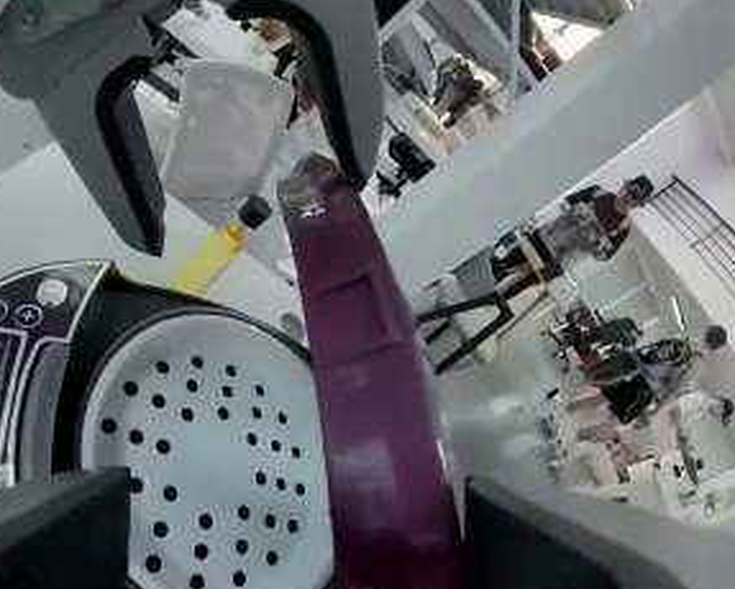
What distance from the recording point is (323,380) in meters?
0.105

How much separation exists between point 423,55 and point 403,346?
71.47 inches

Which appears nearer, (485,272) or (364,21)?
(364,21)

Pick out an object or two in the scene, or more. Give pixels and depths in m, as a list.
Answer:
- lid (380, 439): 0.098 m

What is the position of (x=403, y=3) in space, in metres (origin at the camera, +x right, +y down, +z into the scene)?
(0.136, -0.876, 1.010)

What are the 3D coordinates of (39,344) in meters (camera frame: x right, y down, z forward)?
(-0.171, 0.028, 0.157)

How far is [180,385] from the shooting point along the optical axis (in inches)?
11.23

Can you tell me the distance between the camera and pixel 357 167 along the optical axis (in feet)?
0.483

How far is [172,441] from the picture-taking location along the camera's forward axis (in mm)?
256

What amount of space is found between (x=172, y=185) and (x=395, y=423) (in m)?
0.959

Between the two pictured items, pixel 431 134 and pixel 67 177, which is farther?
pixel 431 134

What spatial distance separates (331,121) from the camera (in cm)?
14.0

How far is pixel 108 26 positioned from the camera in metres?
0.087

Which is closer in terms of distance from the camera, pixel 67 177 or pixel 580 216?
pixel 67 177

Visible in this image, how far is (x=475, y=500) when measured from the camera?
0.084m

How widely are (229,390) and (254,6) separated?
301 mm

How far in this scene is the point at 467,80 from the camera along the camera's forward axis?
2.705 metres

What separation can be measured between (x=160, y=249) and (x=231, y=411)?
19.6 centimetres
